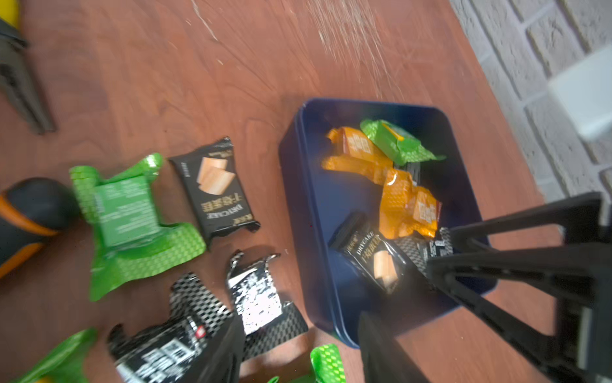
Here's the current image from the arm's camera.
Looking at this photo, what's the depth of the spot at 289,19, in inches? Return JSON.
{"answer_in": 11.1}
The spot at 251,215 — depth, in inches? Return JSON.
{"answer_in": 7.2}
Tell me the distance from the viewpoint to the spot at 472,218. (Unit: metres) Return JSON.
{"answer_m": 0.234}
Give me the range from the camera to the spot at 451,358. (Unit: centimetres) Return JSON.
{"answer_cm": 24.0}
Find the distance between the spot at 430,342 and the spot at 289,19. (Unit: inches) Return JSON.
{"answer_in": 15.4}
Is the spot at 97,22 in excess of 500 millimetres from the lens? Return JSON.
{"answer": false}
